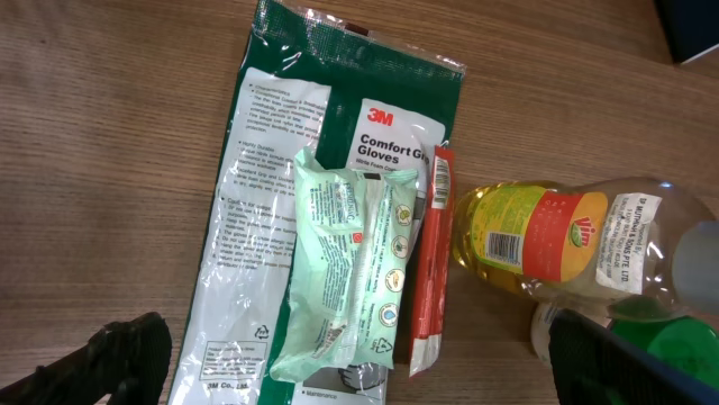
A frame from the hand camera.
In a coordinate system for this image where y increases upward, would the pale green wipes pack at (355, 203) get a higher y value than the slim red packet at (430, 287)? yes
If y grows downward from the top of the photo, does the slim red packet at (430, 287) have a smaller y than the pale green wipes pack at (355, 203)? no
